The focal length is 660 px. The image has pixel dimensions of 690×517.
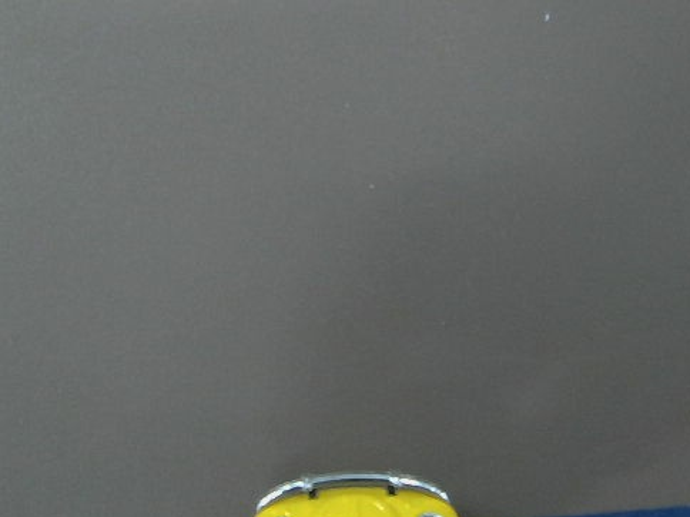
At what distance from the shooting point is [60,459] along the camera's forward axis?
0.545 feet

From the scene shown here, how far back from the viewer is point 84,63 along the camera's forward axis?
18.2cm

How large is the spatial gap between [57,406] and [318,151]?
0.316 feet

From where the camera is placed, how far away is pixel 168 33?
0.607 feet

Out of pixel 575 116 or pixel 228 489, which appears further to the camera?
pixel 575 116

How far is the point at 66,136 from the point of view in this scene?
0.178 meters

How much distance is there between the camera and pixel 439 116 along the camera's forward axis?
0.187 meters

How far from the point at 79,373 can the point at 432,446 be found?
0.093 m

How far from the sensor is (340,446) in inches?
6.76

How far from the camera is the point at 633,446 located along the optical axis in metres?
0.177

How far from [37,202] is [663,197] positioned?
17.2 cm

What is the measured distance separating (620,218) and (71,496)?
162 mm

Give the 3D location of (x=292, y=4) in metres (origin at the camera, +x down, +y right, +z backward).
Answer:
(-0.074, -0.015, -0.189)

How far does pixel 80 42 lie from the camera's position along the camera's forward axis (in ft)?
0.599

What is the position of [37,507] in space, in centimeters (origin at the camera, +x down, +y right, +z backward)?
(6.2, -7.7, -16.4)

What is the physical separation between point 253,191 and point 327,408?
0.200 ft

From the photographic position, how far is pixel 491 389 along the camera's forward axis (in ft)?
0.580

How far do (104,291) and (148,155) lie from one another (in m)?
0.039

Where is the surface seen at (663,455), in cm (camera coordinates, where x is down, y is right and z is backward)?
(5.1, 8.2, -17.7)
